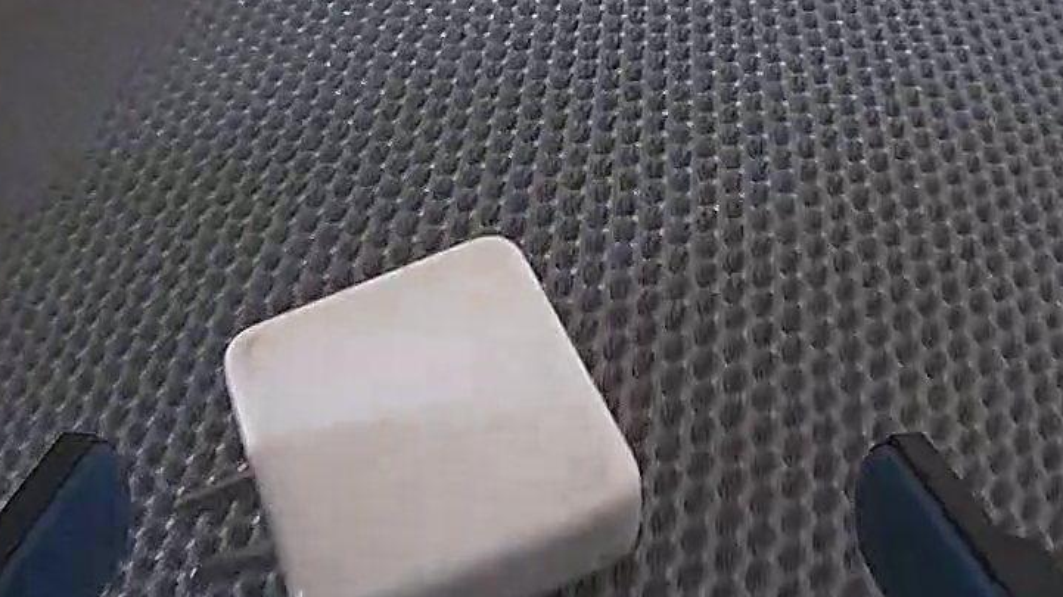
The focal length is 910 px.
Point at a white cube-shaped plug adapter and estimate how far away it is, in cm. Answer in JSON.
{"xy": [443, 469], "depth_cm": 11.7}
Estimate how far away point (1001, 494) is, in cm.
13.1
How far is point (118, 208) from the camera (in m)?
0.19
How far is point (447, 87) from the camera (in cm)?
20.2
